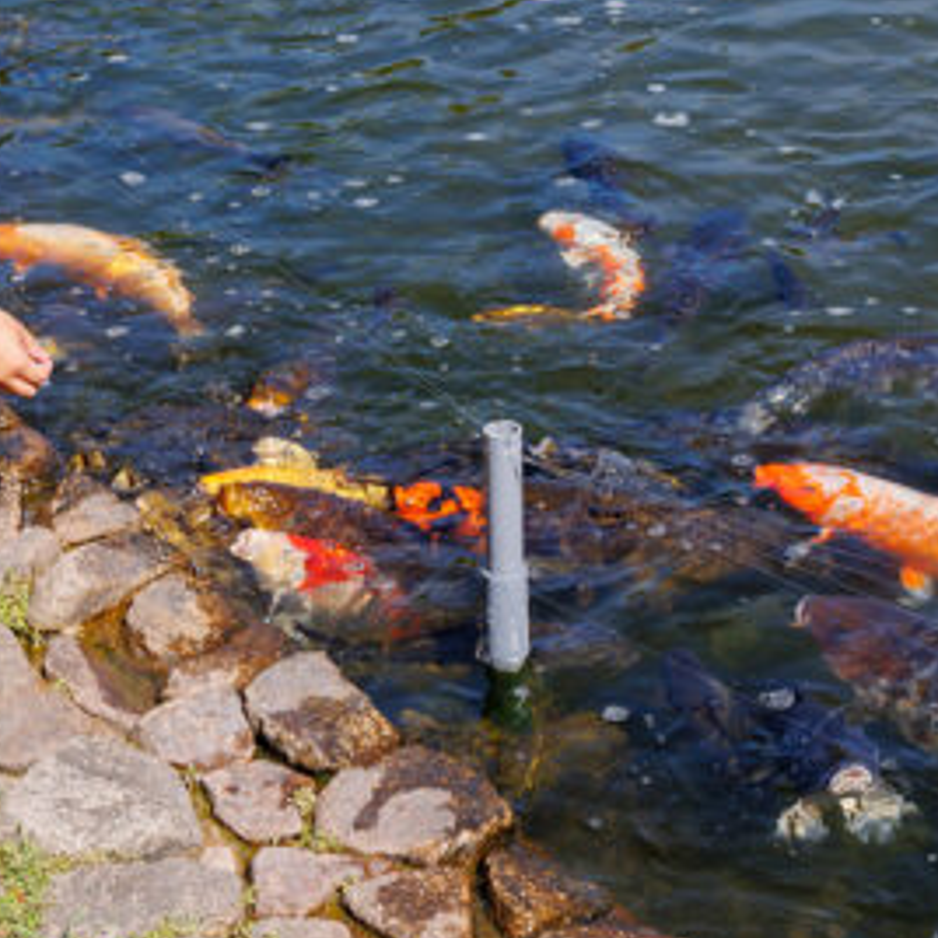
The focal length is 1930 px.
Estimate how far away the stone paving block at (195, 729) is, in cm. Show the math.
Opposite edges: (137, 729), (252, 729)
Real span ≈ 32.6 cm
Span in the image = 252 - 137 = 115 px
Depth = focal length · real span / span in the image = 1930 · 32.6 / 115 = 547.1 cm
